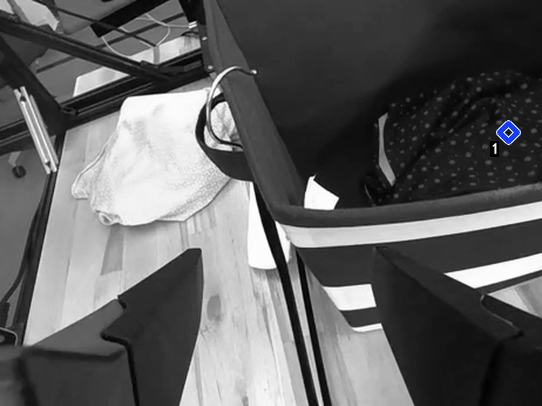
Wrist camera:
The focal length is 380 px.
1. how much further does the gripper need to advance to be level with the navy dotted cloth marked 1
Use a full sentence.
The axial distance from the jaws to the navy dotted cloth marked 1 is 9.8 inches.
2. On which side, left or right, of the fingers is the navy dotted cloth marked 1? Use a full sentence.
In this image, the navy dotted cloth marked 1 sits on the gripper's right.
